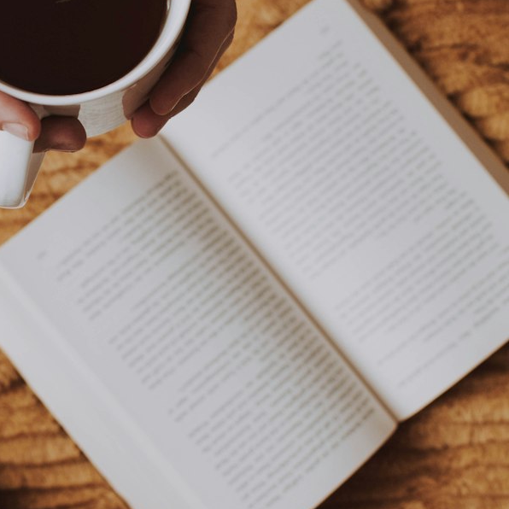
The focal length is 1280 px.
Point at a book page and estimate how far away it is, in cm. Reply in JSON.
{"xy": [190, 348], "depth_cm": 66.1}
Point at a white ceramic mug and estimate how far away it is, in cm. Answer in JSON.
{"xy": [94, 102], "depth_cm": 42.7}
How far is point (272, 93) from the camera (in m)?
0.683
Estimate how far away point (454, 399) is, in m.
0.690
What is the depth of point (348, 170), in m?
0.679
